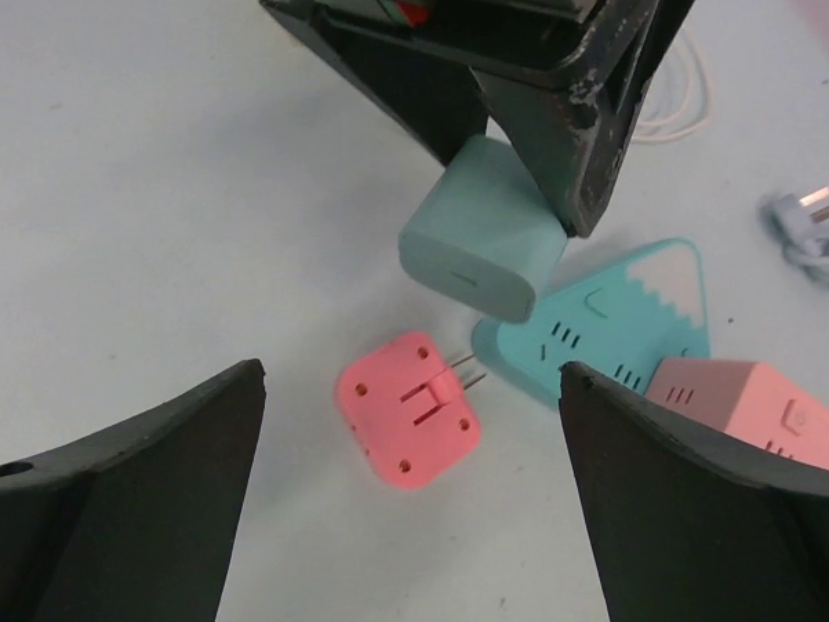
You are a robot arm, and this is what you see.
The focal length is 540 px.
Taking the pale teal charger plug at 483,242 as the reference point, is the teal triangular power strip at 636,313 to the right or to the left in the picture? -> right
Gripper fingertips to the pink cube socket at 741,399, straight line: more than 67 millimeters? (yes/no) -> Yes
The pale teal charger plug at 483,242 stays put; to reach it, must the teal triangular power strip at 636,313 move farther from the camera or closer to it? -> closer
